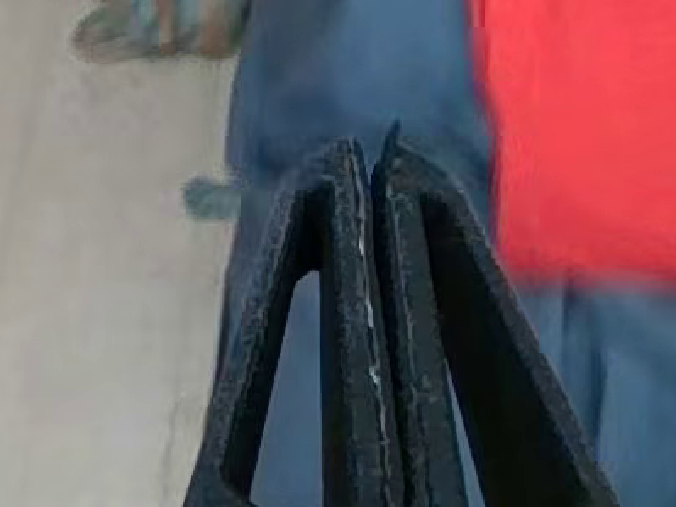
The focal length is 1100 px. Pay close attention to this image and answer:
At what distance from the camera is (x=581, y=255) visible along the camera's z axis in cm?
48.5

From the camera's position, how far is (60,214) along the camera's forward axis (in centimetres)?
121.5

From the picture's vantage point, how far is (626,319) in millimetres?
484

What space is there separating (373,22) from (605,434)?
232 mm

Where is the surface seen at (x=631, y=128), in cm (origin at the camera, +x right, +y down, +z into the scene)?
(13.7, -5.9, 52.7)

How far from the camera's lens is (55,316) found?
3.842ft

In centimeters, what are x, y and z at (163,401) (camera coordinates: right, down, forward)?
(-18.4, 15.3, 114.3)

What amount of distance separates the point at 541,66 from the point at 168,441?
0.713 m

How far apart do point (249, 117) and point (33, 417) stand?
64.5cm

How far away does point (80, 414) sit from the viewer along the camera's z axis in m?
1.133

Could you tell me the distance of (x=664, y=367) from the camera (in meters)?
0.479

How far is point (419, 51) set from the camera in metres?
0.547

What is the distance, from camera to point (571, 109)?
0.525m

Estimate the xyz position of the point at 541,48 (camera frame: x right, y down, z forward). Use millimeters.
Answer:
(97, -100, 538)

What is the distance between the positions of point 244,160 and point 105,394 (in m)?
0.622

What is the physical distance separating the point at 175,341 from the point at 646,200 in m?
0.740

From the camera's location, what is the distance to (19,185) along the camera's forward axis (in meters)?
1.225
